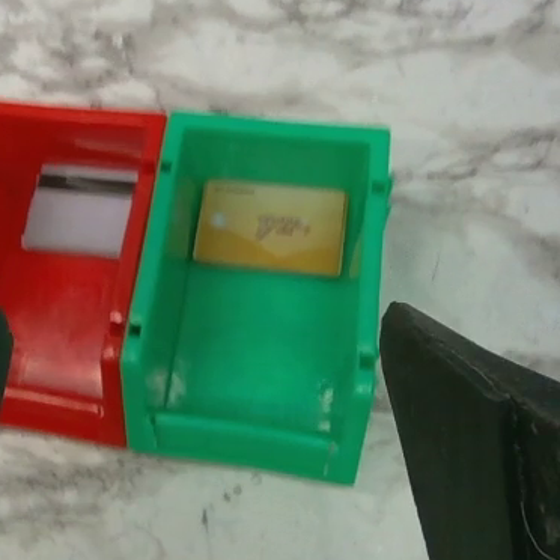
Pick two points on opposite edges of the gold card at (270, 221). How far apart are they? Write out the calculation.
Actual size ≈ 5.2 cm
Endpoints: (266, 269), (274, 184)
Size in pixels = √((274 − 266)² + (269 − 184)²) = 85 px
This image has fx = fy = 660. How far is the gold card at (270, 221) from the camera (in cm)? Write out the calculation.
Depth = focal length × actual size / size in pixels = 660 × 5.2 / 85 = 40.4 cm
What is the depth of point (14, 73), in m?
0.480
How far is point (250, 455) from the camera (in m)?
0.334
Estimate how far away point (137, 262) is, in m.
0.334
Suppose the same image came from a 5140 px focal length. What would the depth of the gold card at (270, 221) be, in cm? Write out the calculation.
Depth = focal length × actual size / size in pixels = 5140 × 5.2 / 85 = 314.4 cm
